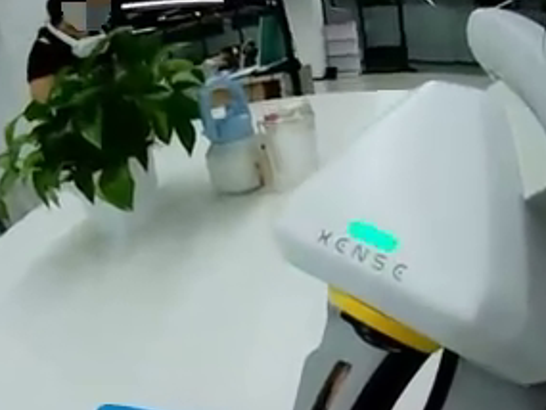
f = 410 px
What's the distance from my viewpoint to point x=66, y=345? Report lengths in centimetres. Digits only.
42.8
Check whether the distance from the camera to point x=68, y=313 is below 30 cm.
No.
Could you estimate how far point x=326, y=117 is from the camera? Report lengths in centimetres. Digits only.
111.1
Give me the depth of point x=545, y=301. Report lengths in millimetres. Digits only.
62
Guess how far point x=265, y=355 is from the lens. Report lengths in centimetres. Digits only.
35.0
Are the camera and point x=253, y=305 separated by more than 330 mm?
Yes.
